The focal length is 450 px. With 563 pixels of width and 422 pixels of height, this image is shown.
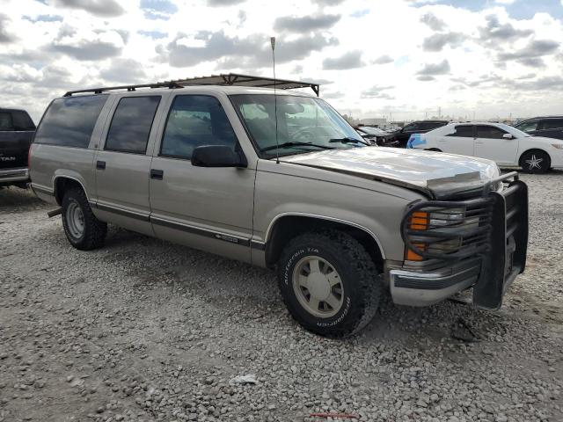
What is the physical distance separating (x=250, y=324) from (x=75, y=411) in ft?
4.72

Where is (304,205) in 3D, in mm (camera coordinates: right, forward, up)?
(170, 3287, 42)

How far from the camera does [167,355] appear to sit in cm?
328

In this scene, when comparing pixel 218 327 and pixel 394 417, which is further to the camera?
pixel 218 327

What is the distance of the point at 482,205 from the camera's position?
120 inches

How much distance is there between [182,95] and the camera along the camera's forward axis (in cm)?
430

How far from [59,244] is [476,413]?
5.41 meters

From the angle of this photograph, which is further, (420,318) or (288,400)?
(420,318)

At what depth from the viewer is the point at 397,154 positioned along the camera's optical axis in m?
4.00

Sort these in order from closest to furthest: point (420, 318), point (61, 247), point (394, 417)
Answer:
1. point (394, 417)
2. point (420, 318)
3. point (61, 247)

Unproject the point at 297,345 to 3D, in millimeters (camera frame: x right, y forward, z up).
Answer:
(122, 3369, -1010)

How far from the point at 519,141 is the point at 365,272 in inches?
474

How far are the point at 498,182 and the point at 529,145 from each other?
11.0 metres

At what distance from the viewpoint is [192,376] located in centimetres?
302

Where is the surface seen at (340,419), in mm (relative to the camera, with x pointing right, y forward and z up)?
(342, 2596, -1204)

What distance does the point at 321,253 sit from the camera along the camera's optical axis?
10.7 feet

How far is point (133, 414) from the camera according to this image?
2650 millimetres

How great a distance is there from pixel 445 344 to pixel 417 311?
52cm

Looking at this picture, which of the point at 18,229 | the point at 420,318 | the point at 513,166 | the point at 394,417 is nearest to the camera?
the point at 394,417

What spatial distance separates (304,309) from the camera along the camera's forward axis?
3482 millimetres

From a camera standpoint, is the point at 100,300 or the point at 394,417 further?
the point at 100,300

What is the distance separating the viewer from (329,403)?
9.00 ft

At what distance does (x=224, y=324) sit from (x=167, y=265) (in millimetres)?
1615
